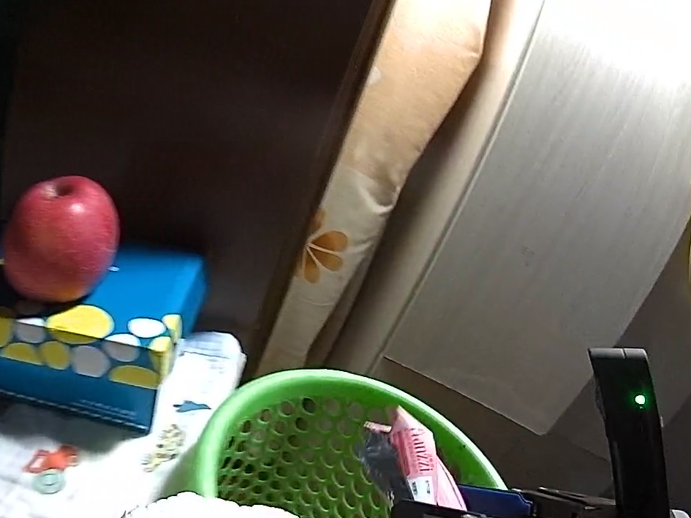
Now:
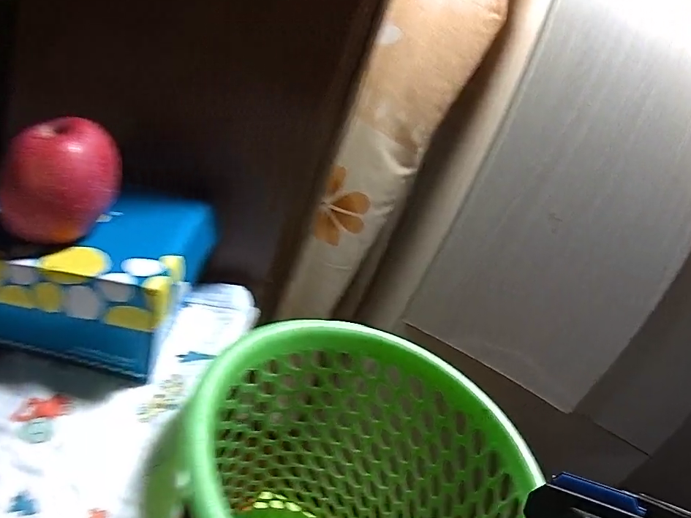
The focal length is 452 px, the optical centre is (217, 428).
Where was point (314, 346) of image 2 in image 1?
[304, 394]
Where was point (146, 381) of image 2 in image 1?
[148, 431]
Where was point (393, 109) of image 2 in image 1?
[372, 149]
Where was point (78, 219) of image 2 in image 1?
[83, 280]
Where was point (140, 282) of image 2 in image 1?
[145, 343]
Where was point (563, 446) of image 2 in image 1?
[541, 468]
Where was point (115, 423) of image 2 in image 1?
[122, 473]
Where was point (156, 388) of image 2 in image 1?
[157, 438]
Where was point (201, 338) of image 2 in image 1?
[196, 387]
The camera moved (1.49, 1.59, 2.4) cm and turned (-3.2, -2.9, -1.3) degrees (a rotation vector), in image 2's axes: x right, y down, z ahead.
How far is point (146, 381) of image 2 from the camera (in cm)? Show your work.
Match in image 1: (148, 431)
Lens distortion: small
With the camera's turn undone = (148, 431) rotated by (3.2, 2.9, 1.3) degrees = (171, 404)
Disparity in x = 171 - 146 = 25 px
Pixels from centre = 171 - 217 = -46 px
Depth = (focal length * move right - pixels from centre * move ahead) / disparity = (452 * 1.49 - (-46) * 2.4) / 25 = (673.48 - (-110.4)) / 25 = 783.88 / 25 = 31.4 cm
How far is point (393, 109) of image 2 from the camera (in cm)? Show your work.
Match in image 1: (372, 149)
Lens distortion: too large to triangulate
Depth: about 47.1 cm
